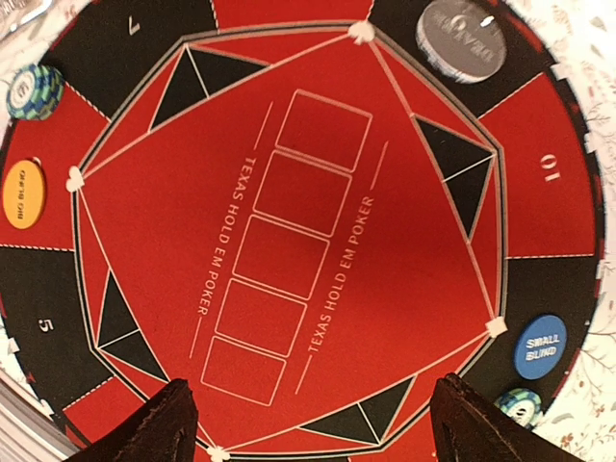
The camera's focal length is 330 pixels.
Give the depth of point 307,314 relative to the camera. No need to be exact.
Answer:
18 centimeters
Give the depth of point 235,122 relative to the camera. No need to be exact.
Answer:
17 centimeters
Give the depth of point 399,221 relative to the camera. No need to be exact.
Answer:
18 centimeters
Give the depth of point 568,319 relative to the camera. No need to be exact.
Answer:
18 centimeters
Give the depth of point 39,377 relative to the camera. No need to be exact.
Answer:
18 centimeters
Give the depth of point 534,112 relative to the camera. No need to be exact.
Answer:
18 centimeters
